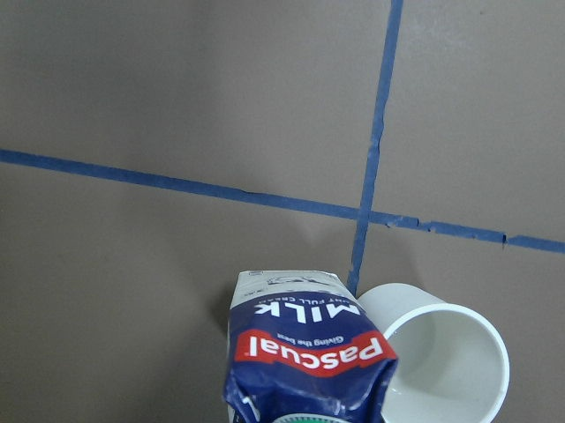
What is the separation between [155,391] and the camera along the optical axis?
33.0 cm

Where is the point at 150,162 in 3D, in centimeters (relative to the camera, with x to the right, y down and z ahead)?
(-10.4, -4.0, 32.3)

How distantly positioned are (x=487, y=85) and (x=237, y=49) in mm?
213

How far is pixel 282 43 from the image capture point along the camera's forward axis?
12.97 inches

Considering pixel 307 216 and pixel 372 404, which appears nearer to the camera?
pixel 372 404

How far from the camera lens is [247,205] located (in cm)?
33.2

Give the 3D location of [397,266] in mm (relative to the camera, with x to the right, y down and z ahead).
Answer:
(97, 45, 347)

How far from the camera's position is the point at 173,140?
1.062 feet

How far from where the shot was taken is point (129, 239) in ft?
1.061

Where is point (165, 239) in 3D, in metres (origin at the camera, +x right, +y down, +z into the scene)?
(-0.093, 0.020, 0.326)

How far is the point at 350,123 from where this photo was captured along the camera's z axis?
33.8 centimetres

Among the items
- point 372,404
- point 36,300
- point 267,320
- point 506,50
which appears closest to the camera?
point 372,404

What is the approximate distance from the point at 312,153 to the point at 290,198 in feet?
0.134

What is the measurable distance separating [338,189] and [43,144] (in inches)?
9.16

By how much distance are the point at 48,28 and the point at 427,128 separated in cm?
31.0

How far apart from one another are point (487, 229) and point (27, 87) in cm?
38.9

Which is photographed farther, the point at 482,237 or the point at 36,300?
the point at 482,237

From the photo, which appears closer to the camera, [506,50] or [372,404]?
[372,404]

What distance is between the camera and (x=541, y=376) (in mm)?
365

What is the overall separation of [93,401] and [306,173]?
0.250 metres

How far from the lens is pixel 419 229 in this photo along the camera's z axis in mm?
348

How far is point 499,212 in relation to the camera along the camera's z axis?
0.354 metres

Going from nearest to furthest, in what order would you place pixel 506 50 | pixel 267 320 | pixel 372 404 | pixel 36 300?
pixel 372 404 → pixel 267 320 → pixel 36 300 → pixel 506 50
